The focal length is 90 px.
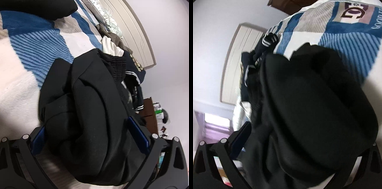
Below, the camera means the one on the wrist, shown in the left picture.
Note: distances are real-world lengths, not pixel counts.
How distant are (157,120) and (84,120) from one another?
1354mm

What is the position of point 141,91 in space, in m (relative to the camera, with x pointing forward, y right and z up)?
(0.708, 0.408, 0.027)

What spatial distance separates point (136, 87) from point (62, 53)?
0.652 m

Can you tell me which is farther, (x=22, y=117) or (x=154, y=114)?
(x=154, y=114)

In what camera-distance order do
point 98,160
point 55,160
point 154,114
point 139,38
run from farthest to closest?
point 139,38 → point 154,114 → point 55,160 → point 98,160

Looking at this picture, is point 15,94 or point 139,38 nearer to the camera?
point 15,94

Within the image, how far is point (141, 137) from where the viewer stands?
71 millimetres

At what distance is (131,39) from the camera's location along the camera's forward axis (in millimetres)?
1307

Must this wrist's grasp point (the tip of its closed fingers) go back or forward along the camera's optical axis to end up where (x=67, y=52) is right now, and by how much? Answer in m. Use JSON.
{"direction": "forward", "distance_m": 0.047}

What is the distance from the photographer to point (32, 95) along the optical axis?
89mm

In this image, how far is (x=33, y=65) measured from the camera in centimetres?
9.9

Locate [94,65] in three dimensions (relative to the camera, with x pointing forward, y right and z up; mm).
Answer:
(125, 1, 42)

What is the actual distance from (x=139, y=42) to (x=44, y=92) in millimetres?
1769

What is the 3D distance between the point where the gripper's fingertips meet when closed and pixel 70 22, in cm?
30.3

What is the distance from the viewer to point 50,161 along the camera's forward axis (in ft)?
0.267

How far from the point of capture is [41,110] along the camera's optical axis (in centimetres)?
9.1

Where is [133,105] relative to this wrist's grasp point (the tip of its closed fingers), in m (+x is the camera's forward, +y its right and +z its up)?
(0.551, 0.327, -0.056)

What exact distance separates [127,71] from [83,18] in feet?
1.368

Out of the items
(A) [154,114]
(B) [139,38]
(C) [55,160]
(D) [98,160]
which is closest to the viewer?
(D) [98,160]

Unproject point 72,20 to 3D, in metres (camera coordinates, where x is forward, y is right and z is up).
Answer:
(0.240, -0.079, 0.277)

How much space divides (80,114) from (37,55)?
0.108 meters

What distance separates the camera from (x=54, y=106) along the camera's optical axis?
0.091 meters

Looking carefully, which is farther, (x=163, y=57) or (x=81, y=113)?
(x=163, y=57)

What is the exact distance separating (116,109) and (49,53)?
0.137 meters

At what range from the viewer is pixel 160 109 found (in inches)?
43.03

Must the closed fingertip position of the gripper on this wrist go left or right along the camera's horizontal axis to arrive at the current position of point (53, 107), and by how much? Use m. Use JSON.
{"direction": "left", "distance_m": 0.039}

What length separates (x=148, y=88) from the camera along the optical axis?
1906mm
